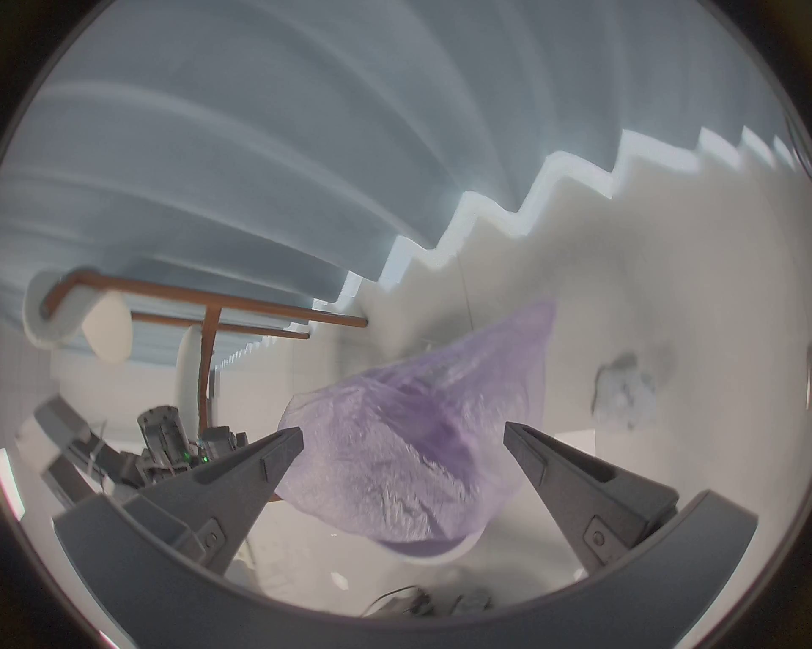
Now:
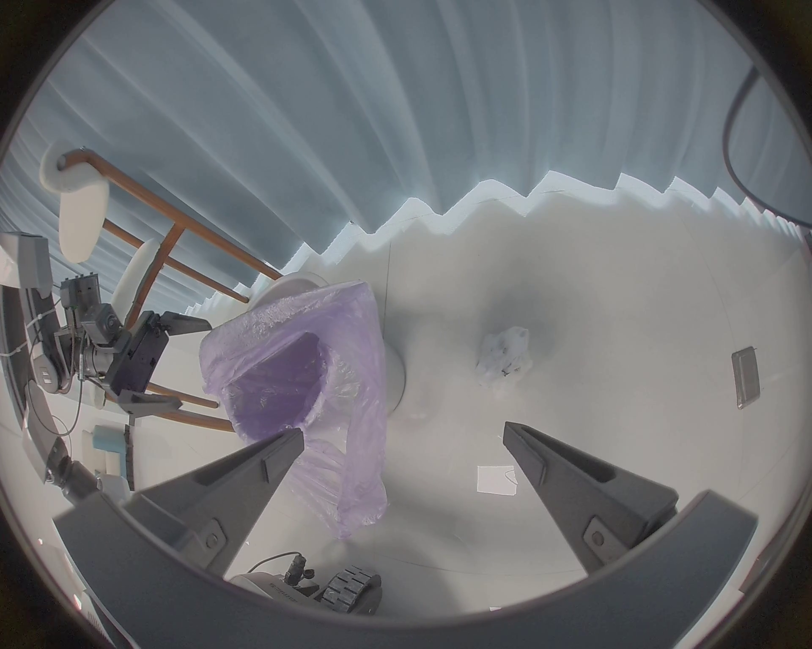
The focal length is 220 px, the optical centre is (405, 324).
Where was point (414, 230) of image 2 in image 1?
[481, 232]
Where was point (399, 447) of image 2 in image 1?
[513, 489]
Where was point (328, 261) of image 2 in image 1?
[388, 287]
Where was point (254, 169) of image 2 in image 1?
[272, 215]
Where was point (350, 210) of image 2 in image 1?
[400, 227]
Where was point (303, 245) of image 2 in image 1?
[350, 274]
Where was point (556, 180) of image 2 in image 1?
[631, 141]
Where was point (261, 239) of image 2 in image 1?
[304, 278]
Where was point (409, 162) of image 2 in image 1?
[467, 156]
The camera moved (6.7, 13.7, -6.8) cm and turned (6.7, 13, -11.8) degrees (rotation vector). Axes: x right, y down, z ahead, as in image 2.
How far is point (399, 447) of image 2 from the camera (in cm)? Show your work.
In image 1: (513, 489)
Lens distortion: too large to triangulate
Estimated depth ≈ 37.7 cm
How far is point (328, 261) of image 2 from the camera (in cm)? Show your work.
In image 1: (388, 287)
Lens distortion: small
Corrected for the turn = (388, 287) rotated by (-6.7, -13, 11.8) degrees = (343, 304)
Parallax in y = 304 - 261 = 43 px
Pixels from centre = 304 - 324 = -20 px
Depth = (focal length × move down - pixels from centre × move ahead) / parallax = (220 × 13.7 - (-20) × (-6.8)) / 43 = (3014 - 136) / 43 = 2878 / 43 = 66.9 cm
